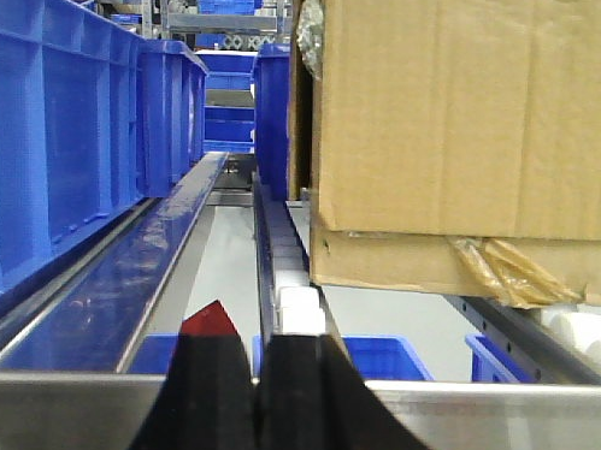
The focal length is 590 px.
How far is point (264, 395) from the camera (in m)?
0.091
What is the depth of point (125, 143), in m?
0.593
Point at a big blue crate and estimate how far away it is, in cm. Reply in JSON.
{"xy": [4, 130], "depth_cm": 31.6}
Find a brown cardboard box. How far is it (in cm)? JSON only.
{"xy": [475, 98], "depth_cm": 32.0}
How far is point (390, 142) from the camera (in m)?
0.333
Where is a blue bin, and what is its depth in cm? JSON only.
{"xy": [271, 67], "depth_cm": 63.9}
